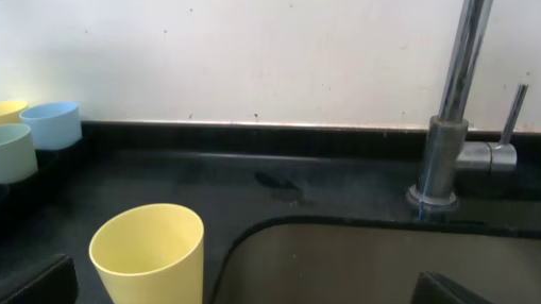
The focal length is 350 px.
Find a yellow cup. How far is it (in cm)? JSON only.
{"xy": [147, 242], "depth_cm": 27.6}
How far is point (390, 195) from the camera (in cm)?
42.5
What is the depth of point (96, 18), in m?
0.482
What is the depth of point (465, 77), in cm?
34.4
